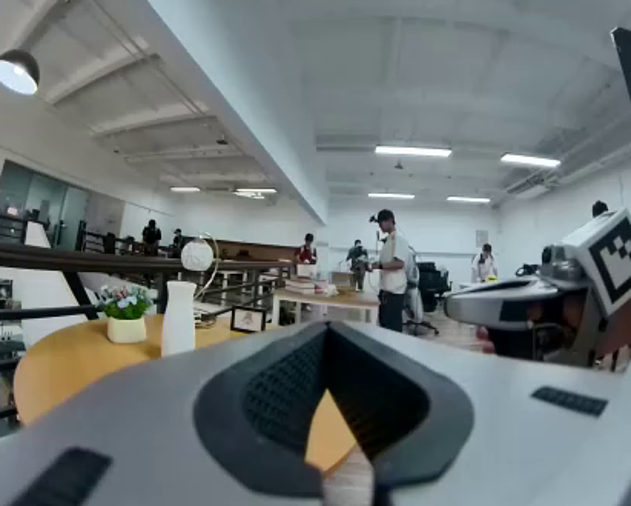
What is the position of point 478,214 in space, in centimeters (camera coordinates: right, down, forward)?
(452.8, -93.4, 558.2)

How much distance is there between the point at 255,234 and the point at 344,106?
12.201 feet

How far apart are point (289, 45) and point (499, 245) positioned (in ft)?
22.485

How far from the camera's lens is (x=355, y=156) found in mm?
4342

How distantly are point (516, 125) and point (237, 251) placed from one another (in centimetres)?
646.3

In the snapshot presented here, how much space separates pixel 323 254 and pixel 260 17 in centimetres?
495.4

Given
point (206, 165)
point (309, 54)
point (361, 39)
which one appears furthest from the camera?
point (206, 165)

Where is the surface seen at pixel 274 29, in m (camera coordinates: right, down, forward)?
(-0.431, -2.145, 1.621)

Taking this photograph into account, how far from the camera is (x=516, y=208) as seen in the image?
495.9 cm

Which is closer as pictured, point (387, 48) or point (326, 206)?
point (387, 48)

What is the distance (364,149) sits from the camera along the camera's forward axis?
3.929 meters

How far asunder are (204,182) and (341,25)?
4958mm

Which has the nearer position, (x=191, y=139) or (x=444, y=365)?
(x=444, y=365)

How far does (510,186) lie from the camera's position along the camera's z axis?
4.495 meters

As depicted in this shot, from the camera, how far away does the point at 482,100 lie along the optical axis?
8.040 ft

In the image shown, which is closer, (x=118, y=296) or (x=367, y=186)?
(x=118, y=296)

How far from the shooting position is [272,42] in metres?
1.680

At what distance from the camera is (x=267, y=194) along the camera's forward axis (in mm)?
5693

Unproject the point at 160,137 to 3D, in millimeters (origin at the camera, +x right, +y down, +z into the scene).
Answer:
(-3280, -2283, 3941)

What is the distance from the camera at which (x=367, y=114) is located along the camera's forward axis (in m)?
3.188

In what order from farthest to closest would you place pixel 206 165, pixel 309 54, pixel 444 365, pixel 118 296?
pixel 206 165 > pixel 309 54 > pixel 118 296 > pixel 444 365

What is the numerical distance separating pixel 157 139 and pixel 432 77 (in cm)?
520.7

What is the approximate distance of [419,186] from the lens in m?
5.391
